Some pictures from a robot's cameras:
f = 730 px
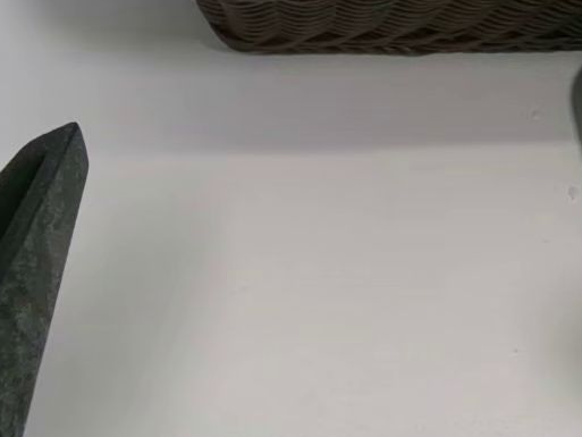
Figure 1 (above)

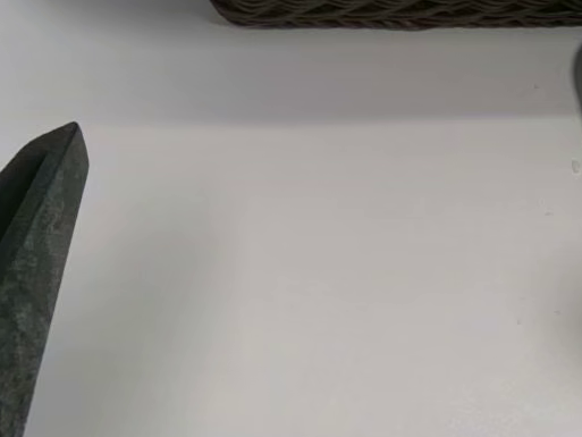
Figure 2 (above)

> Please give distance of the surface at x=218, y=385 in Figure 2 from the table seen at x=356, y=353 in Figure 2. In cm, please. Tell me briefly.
5.2 cm
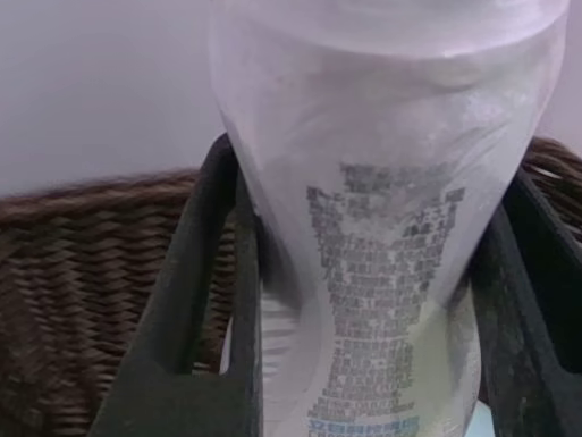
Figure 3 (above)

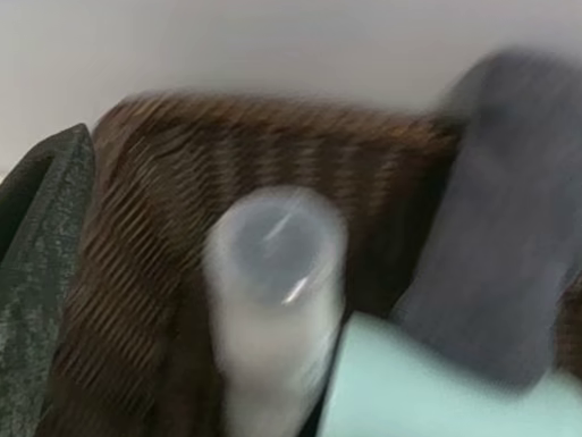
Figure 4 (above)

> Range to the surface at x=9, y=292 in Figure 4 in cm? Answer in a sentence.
I'd estimate 8.5 cm.
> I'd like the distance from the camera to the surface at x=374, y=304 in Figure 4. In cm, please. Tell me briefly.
38.9 cm.
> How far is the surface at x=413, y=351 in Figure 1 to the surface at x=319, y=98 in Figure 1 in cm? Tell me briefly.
~11.7 cm
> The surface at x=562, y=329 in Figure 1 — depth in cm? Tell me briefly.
Close to 29.1 cm.
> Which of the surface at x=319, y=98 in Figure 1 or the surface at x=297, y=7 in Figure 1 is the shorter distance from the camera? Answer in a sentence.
The surface at x=297, y=7 in Figure 1 is closer to the camera.
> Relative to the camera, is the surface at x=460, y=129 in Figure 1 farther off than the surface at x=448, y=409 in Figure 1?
Yes
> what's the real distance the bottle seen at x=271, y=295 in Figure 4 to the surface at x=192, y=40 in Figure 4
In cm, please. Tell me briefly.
Best guess: 14.9 cm.
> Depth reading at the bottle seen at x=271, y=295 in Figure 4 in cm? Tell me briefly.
About 23.6 cm.
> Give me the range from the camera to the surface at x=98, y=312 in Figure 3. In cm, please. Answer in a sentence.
I'd estimate 34.8 cm.
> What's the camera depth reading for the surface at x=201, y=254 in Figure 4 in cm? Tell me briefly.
Maybe 38.3 cm.
